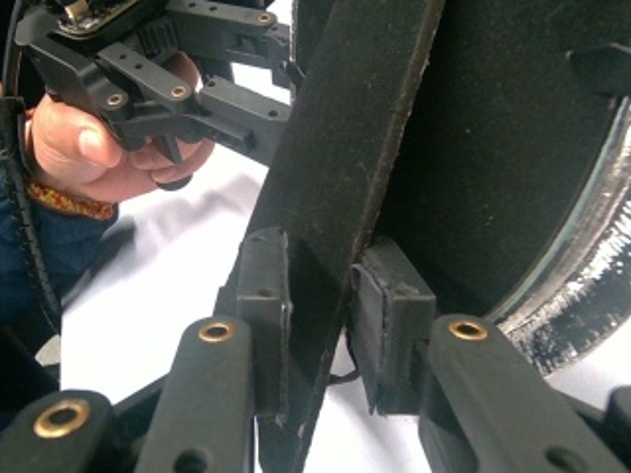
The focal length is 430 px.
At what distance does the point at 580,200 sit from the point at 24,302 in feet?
1.126

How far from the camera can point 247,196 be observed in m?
0.262

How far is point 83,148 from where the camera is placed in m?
0.187

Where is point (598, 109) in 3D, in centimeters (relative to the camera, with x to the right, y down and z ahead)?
(6.0, -2.7, 9.6)

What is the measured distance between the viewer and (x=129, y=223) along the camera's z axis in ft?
1.069

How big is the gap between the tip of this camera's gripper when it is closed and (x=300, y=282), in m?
0.016

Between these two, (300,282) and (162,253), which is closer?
(300,282)

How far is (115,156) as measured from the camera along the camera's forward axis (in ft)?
0.606

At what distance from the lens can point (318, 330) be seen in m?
0.090

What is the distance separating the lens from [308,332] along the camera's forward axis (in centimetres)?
9.2

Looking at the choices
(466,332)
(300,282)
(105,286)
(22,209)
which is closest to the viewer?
(466,332)

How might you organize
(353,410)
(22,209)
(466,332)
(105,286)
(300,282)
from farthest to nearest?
(105,286)
(22,209)
(353,410)
(300,282)
(466,332)

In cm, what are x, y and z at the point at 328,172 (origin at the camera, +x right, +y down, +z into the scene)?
(0.3, -1.4, 9.5)

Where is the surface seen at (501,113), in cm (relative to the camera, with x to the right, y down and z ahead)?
(4.5, -3.0, 10.9)

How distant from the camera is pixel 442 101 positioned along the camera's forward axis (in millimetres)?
104

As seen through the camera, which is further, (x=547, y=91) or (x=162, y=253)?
(x=162, y=253)

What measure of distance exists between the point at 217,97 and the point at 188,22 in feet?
0.195

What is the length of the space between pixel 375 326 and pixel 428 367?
0.011 metres

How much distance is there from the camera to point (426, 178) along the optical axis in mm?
106

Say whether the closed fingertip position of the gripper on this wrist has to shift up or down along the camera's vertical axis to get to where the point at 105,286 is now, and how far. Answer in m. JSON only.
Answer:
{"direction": "down", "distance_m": 0.028}

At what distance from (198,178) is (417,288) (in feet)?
0.867

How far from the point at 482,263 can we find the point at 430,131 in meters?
0.033

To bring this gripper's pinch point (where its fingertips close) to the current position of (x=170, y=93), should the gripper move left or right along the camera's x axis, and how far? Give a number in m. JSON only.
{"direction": "left", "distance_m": 0.053}

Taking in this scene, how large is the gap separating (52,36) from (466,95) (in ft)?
0.552

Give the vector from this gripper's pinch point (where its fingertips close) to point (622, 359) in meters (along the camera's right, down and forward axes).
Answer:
(0.082, 0.026, 0.008)

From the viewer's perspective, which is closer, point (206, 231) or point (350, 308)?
point (350, 308)

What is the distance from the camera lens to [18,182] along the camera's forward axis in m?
0.238
